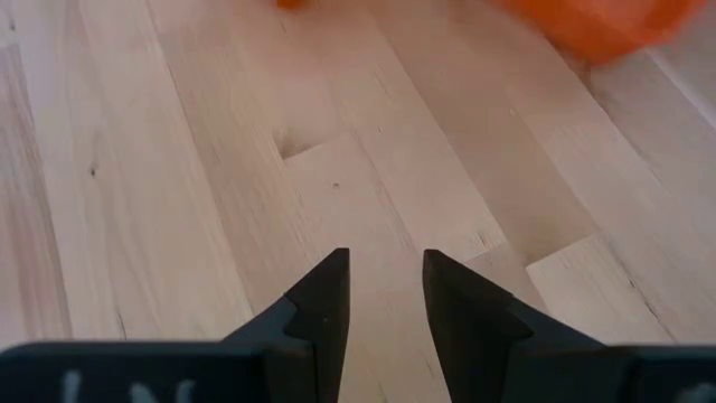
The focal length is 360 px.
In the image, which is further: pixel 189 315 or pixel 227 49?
pixel 227 49

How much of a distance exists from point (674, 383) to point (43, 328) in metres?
0.271

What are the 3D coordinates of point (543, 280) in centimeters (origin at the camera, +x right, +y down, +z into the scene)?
(9.7, 4.0, 18.8)

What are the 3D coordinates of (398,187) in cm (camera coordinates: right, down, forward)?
(2.4, -0.9, 21.1)

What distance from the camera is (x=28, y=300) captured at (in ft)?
0.681

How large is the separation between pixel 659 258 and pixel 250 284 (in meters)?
0.218

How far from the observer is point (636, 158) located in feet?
0.672

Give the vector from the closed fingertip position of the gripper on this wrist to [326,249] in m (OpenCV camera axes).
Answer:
(-0.028, 0.007, 0.094)

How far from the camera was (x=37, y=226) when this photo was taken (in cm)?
22.3

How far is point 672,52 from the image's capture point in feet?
0.738

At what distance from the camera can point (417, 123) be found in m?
0.224

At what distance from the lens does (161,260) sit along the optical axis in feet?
0.685

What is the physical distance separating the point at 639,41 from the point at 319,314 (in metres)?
0.270

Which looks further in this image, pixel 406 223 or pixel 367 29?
pixel 367 29

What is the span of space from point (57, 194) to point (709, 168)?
0.388m

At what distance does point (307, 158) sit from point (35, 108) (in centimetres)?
20.2

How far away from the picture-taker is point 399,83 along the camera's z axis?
23.4 cm

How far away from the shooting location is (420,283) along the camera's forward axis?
193mm

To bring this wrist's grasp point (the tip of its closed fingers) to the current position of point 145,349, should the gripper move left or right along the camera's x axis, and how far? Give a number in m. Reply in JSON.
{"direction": "left", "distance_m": 0.031}

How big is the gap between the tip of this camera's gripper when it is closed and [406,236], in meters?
0.094

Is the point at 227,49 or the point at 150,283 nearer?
the point at 150,283

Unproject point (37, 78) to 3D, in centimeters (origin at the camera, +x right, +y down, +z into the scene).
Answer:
(-23.2, -9.0, 26.1)

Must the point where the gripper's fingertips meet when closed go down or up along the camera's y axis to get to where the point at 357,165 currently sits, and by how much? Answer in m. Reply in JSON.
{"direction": "up", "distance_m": 0.041}

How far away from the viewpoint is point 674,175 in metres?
0.200

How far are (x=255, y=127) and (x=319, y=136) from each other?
0.139 feet
